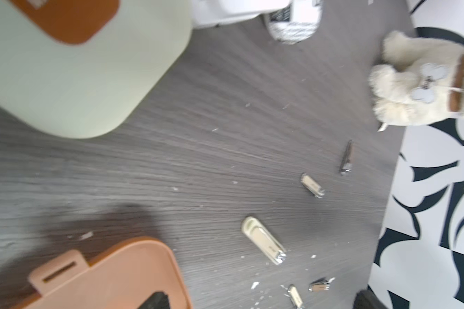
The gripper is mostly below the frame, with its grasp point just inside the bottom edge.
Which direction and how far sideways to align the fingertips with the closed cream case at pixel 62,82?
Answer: Left: 86 millimeters.
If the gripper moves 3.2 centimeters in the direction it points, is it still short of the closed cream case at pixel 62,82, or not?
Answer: Yes.
